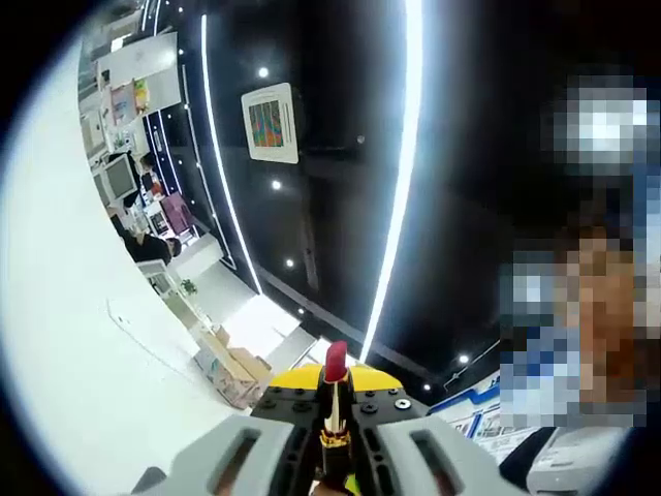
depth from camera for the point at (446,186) 177 centimetres
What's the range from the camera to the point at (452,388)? 336 centimetres
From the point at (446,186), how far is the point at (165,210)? 324 centimetres
